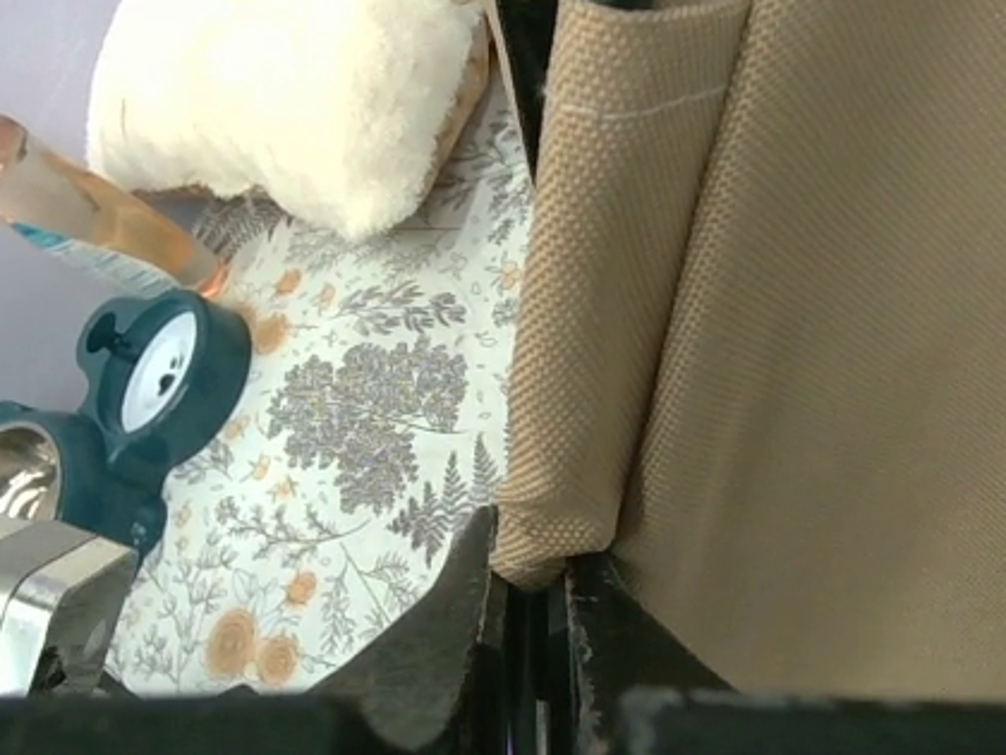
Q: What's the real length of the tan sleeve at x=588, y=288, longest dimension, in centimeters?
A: 6.3 cm
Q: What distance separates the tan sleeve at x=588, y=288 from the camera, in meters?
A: 0.101 m
